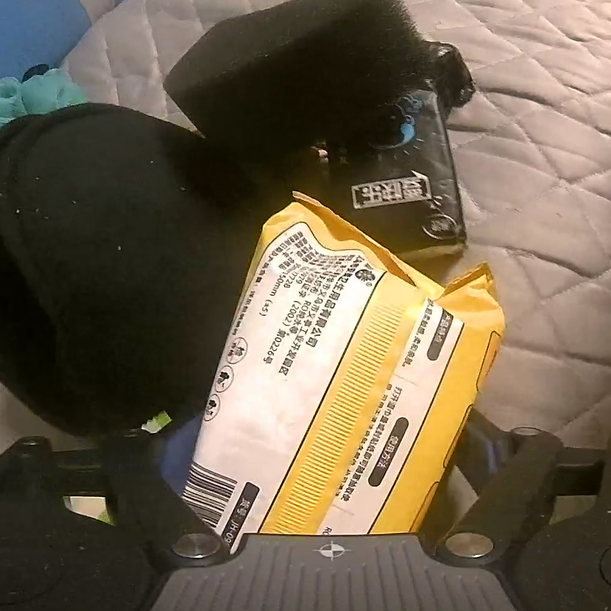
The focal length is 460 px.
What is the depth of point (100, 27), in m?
0.359
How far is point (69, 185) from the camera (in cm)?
13.6
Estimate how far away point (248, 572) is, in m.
0.055
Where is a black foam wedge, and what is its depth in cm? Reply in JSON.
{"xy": [298, 68], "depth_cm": 14.0}
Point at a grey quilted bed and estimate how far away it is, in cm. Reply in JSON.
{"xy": [554, 105], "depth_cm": 20.8}
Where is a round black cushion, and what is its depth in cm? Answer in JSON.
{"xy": [86, 261], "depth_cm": 13.3}
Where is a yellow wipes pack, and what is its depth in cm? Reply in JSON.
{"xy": [336, 385], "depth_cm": 11.5}
